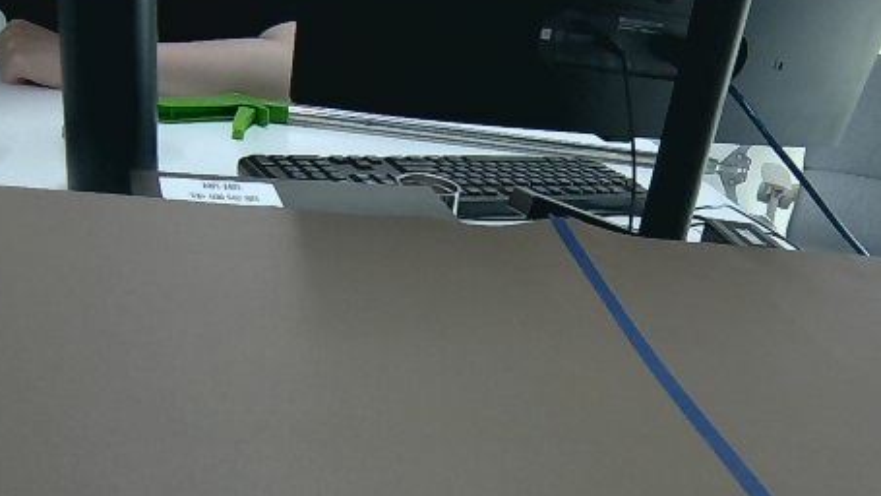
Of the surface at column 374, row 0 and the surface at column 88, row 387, the surface at column 88, row 387 is lower.
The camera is 192 millimetres above the table.
